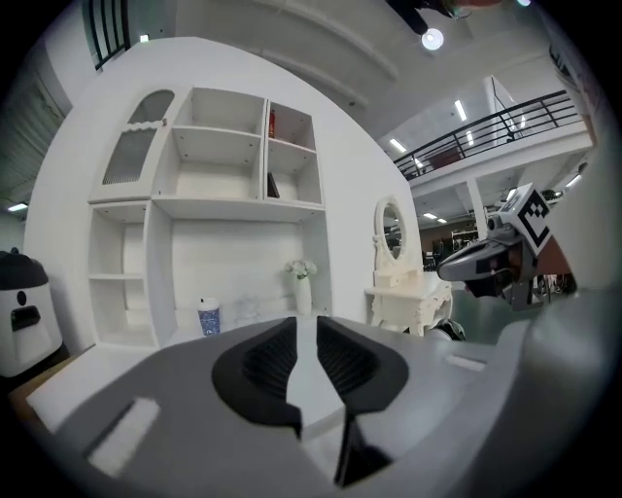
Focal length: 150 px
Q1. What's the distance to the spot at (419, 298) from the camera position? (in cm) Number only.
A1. 73.2

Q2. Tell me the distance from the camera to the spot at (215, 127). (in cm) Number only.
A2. 65.2

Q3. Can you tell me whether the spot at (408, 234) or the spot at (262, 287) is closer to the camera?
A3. spot at (262, 287)

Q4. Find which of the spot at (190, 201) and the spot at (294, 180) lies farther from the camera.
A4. spot at (294, 180)

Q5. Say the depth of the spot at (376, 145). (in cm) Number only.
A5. 157.9

